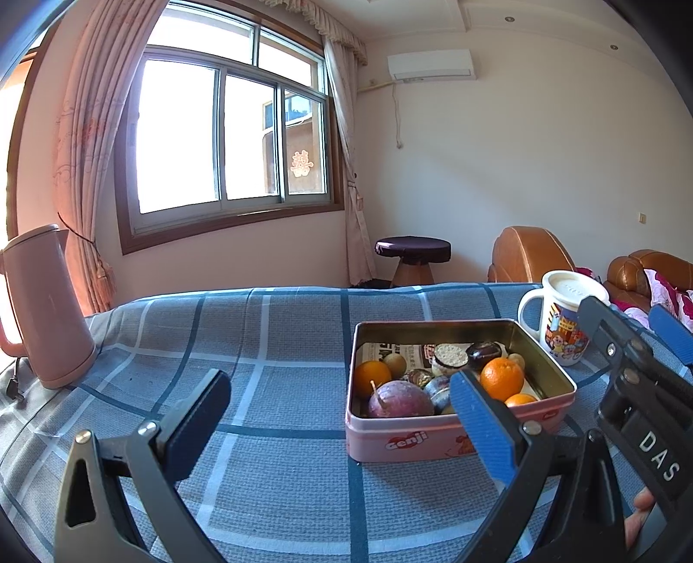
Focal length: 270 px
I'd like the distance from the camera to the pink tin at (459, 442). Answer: Approx. 16.0 cm.
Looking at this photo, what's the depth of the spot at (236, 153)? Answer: Approx. 137.3 cm.
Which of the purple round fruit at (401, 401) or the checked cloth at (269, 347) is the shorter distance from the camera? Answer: The purple round fruit.
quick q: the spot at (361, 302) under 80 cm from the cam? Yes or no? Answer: Yes.
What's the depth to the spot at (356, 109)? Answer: Approx. 217.7 cm.
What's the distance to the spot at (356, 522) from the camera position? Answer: Approx. 12.5 cm.
